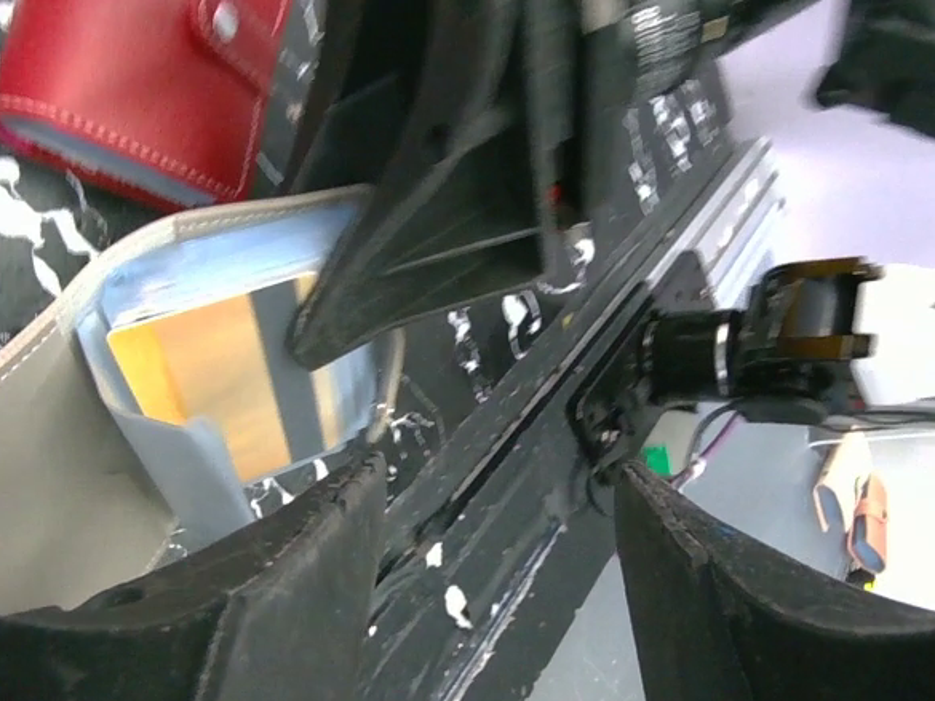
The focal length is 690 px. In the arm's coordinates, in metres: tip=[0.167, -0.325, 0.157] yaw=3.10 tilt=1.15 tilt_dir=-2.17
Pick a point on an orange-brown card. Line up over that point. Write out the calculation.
Orange-brown card: at (218, 376)
Going straight down, the gripper lands at: (251, 447)
Gap right in the picture: about -0.019 m
Gap up in the picture: about 0.021 m
Picture right, in the arm's axes = (cos(yaw), sin(yaw)) = (cos(3.10), sin(3.10)) = (-0.999, 0.042)
Picture up, in the arm's axes = (-sin(yaw), cos(yaw)) = (-0.042, -0.999)
Move = gap right * picture right + gap up * picture up = -0.019 * (-0.999, 0.042) + 0.021 * (-0.042, -0.999) = (0.018, -0.022) m
New position = tip + move = (0.167, -0.325) + (0.018, -0.022) = (0.185, -0.347) m
Length of the move = sqrt(0.018^2 + (-0.022)^2) = 0.028 m
Lined up to begin with (within 0.02 m)? 0.028 >= 0.02, so no
